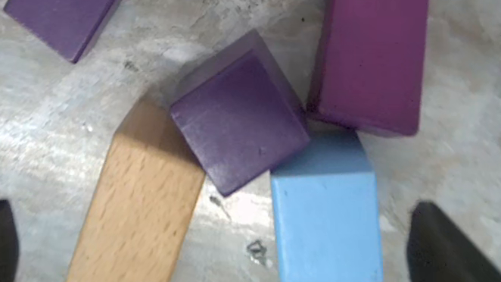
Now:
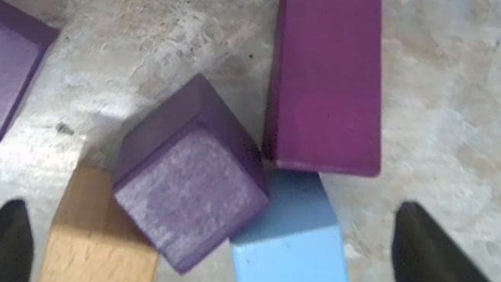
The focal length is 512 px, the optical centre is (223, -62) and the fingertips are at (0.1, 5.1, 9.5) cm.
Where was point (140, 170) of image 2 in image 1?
[194, 97]
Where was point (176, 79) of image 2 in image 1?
[233, 33]
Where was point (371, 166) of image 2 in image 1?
[409, 126]
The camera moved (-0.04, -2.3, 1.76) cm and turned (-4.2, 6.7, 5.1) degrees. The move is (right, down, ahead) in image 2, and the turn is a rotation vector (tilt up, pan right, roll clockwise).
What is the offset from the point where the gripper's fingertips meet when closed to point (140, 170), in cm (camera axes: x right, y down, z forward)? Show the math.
In image 1: (194, 97)
Lens distortion: small
Corrected for the turn = (194, 97) rotated by (4.2, -6.7, -5.1) degrees = (147, 63)
Parallax in y = 63 − 170 = -107 px
Pixels from centre = 63 − (-62) = 125 px
Depth = (focal length × move down − pixels from centre × move ahead) ÷ parallax = (512 × (-2.3) − 125 × 1.76) ÷ (-107) = (-1177.6 − 220) ÷ (-107) = -1397.6 ÷ (-107) = 13.1 cm
Right of the camera ≈ -2.1 cm
Down from the camera ≈ 5.5 cm
From the fingertips = (right, down, depth) − fingertips = (-2.1, 5.5, 13.1) − (0.1, 5.1, 9.5) = (-2.2, 0.4, 3.6) cm
Between the fingers? no
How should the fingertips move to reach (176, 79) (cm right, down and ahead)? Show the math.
In image 1: (233, 33)
Lens distortion: small
Corrected for the turn = (233, 33) rotated by (4.2, -6.7, -5.1) degrees = (180, -4)
Parallax in y = -4 − 79 = -83 px
Pixels from centre = -4 − (-62) = 58 px
Depth = (focal length × move down − pixels from centre × move ahead) ÷ parallax = (512 × (-2.3) − 58 × 1.76) ÷ (-83) = (-1177.6 − 102.08) ÷ (-83) = -1279.68 ÷ (-83) = 15.4 cm
Right of the camera ≈ -1.4 cm
Down from the camera ≈ 4.0 cm
From the fingertips = (right, down, depth) − fingertips = (-1.4, 4.0, 15.4) − (0.1, 5.1, 9.5) = (-1.5, -1.1, 5.9) cm
Between the fingers? no
